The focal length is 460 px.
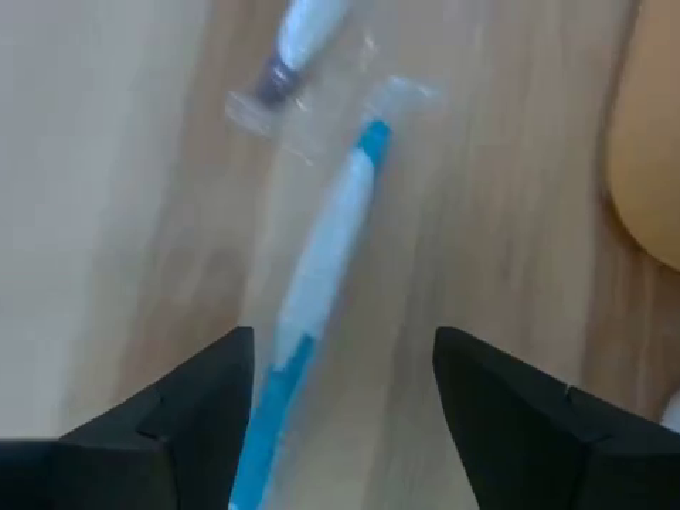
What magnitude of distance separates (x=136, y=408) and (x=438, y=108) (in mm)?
99

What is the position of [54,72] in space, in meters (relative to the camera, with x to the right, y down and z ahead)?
(-0.073, -0.047, 0.113)

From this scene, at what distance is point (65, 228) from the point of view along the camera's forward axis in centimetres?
11.3

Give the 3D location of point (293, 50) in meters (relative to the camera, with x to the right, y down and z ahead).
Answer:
(-0.012, -0.052, 0.116)

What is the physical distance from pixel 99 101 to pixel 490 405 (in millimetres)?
115

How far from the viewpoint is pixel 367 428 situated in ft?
0.39

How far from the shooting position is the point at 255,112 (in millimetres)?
117

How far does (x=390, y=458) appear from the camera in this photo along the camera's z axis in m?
0.12

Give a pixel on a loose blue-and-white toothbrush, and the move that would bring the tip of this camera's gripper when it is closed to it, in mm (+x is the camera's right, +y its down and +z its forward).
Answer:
(310,306), offset (-10, -7, 7)

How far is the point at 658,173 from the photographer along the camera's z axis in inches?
4.83

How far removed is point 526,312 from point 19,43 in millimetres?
149

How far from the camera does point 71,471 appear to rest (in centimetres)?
3.5

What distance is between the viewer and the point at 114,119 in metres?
0.11

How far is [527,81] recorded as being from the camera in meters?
0.12

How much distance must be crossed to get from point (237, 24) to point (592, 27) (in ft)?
0.30
